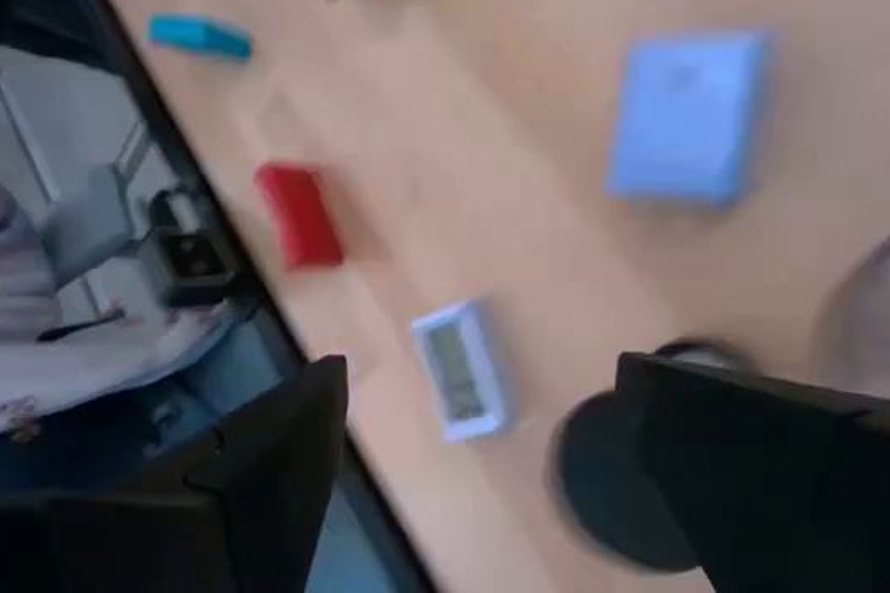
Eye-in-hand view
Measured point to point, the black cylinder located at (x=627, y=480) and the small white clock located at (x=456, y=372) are 14 centimetres apart.
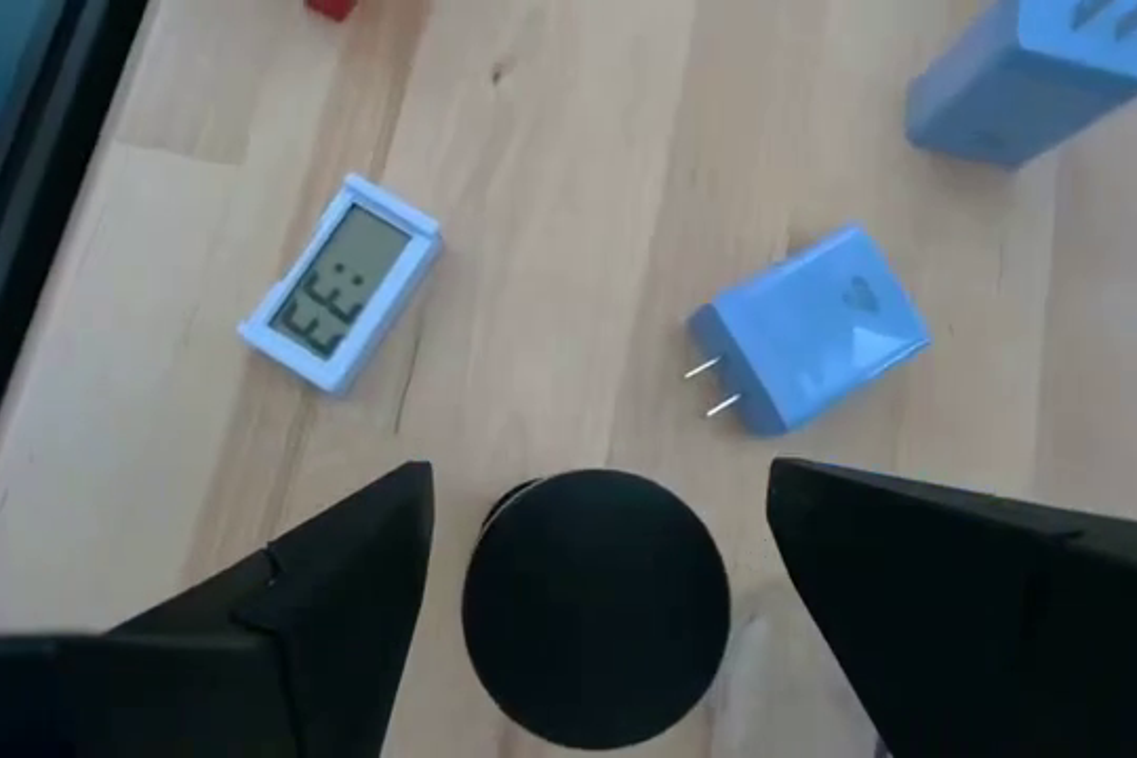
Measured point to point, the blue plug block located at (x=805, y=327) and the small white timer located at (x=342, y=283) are 14 centimetres apart.
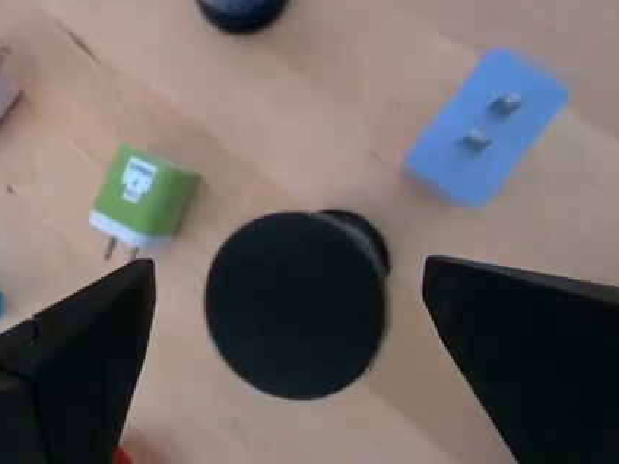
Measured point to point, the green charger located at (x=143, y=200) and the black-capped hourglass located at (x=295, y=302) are 11 centimetres apart.
